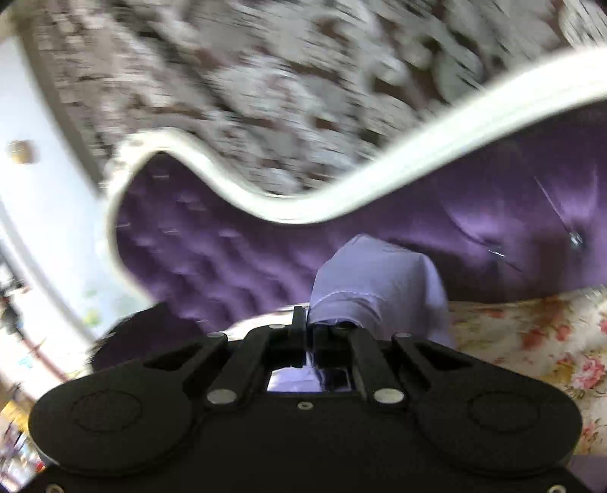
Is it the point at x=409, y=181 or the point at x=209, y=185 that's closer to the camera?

The point at x=409, y=181 is nearer the lens.

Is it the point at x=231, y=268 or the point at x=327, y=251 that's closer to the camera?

The point at x=327, y=251 is nearer the lens.

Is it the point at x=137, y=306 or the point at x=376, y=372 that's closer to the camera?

The point at x=376, y=372 is nearer the lens.

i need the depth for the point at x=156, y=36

31.6cm.

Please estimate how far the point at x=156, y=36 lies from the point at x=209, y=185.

Estimated: 31.6cm.

